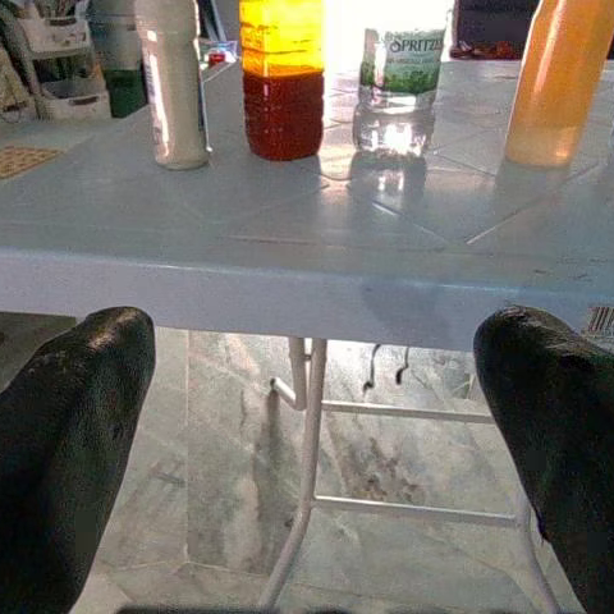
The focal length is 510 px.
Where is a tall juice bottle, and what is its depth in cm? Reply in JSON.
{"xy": [282, 31], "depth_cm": 35.4}
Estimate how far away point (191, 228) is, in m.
0.30
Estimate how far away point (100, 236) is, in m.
0.30
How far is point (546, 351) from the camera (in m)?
0.08
